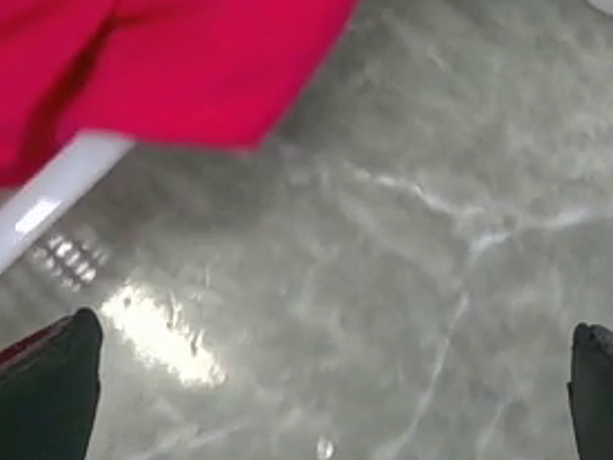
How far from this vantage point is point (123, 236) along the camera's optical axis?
374mm

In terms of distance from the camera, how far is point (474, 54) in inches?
16.29

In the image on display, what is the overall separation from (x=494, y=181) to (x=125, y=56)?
0.639 ft

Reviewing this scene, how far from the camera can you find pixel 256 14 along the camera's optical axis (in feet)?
0.897

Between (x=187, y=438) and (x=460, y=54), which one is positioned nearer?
(x=187, y=438)

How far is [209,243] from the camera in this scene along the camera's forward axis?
37.8 cm

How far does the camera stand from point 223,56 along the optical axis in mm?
272

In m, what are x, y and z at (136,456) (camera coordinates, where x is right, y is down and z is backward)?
(-0.068, 0.092, -0.357)

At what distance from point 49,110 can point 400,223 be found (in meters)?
0.163

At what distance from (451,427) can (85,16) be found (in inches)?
8.86

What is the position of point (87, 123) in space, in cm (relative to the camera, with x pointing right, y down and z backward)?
(-6.7, -3.3, -27.2)

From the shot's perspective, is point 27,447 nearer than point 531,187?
Yes

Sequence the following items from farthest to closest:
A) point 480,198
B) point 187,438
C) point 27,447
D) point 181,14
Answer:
point 480,198 > point 187,438 > point 181,14 > point 27,447

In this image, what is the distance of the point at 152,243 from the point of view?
375mm

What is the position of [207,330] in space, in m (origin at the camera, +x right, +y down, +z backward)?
(-0.041, 0.042, -0.371)

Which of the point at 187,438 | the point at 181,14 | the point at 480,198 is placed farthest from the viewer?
the point at 480,198

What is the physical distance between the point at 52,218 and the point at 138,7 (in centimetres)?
7.2

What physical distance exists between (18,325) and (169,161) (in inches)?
3.63

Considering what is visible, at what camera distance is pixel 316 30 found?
0.279m

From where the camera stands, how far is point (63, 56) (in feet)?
0.960

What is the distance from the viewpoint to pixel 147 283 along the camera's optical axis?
0.371m

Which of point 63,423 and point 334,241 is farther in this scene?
point 334,241

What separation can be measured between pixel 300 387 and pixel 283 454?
0.094 ft
